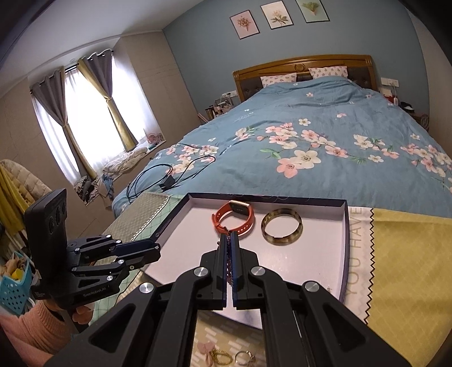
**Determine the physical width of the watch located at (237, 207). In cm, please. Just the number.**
6.6

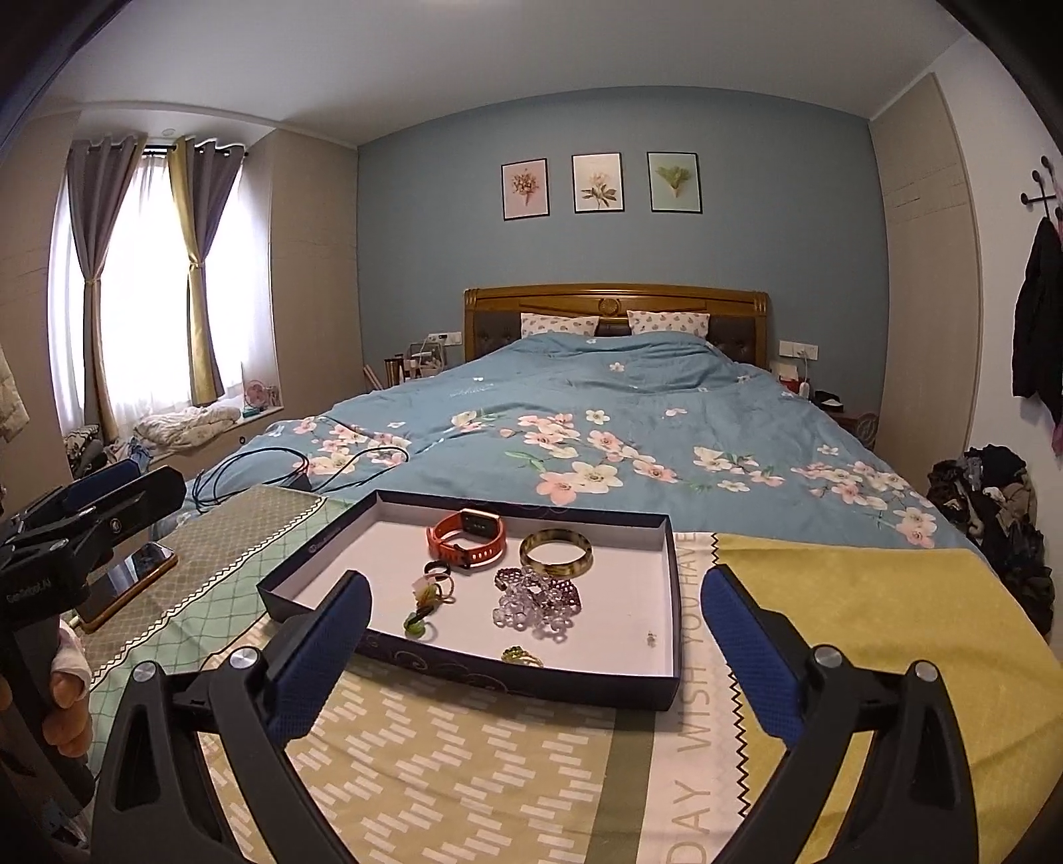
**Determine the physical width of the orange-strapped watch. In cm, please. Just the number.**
7.0

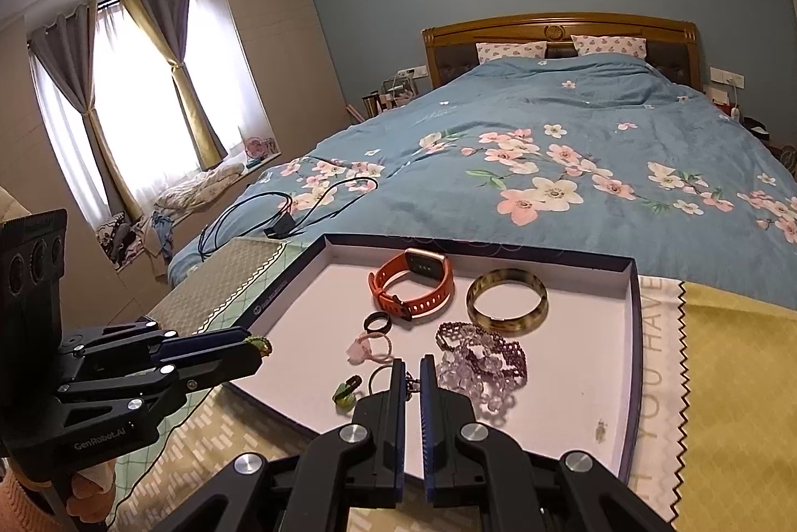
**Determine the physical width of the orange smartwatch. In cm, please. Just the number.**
6.6

